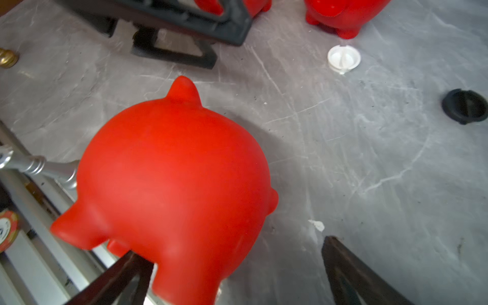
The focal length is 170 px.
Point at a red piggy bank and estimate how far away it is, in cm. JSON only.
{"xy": [177, 195], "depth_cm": 7.2}
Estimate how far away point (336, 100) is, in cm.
19.2
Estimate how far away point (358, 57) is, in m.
0.199
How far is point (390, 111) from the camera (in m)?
0.181
